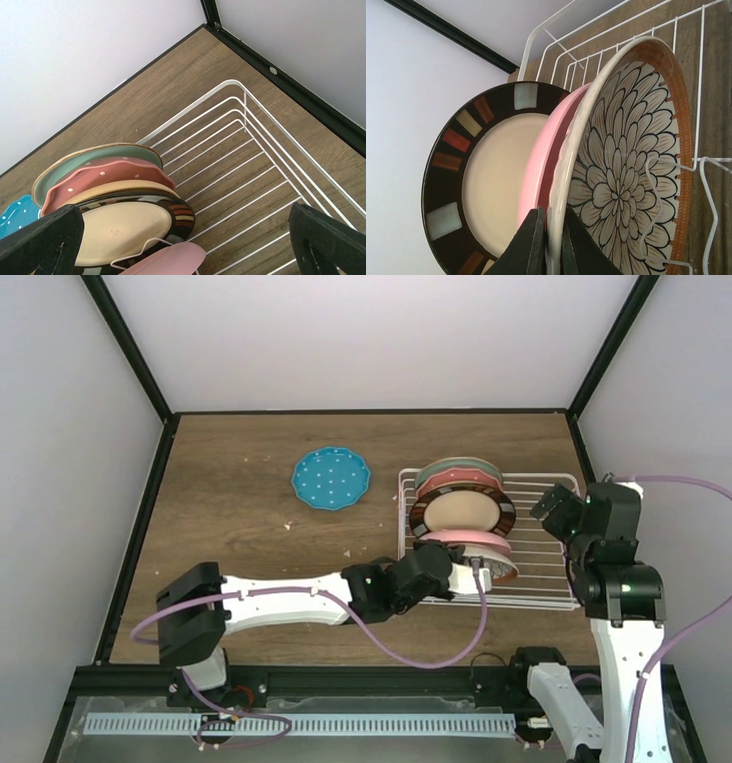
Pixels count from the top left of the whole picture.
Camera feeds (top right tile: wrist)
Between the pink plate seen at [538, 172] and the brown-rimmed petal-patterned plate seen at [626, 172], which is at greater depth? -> the brown-rimmed petal-patterned plate
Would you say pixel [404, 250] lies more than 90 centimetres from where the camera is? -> nope
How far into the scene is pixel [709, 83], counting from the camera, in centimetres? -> 25.8 centimetres
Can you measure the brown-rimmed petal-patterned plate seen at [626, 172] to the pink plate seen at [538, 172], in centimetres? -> 9.3 centimetres
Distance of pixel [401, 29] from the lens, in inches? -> 22.6 inches
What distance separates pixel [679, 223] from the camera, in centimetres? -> 20.6 centimetres
